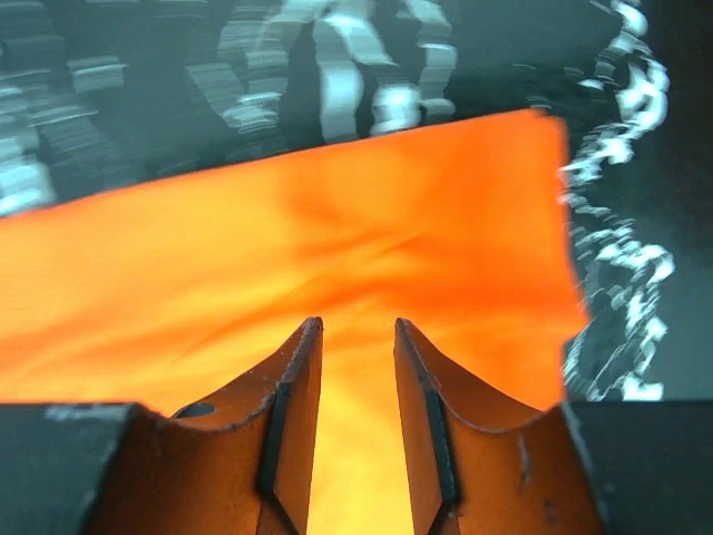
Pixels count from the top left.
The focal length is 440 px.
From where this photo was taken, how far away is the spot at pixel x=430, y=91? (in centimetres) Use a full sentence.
The z-distance from the camera to the spot at pixel x=430, y=91 is 20.6 cm.
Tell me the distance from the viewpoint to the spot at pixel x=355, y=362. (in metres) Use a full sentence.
The camera is separated from the spot at pixel x=355, y=362 by 0.235 m.
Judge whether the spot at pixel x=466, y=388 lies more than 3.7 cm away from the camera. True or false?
True
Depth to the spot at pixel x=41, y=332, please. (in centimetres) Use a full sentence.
Relative to the camera, the spot at pixel x=41, y=332 sits at a depth of 27.4 cm.
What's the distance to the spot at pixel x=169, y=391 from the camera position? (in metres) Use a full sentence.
Relative to the camera, the spot at pixel x=169, y=391 sits at a depth of 0.265 m.
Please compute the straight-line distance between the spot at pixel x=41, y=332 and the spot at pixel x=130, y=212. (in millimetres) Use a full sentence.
The distance separating the spot at pixel x=41, y=332 and the spot at pixel x=130, y=212 is roughly 105 mm.
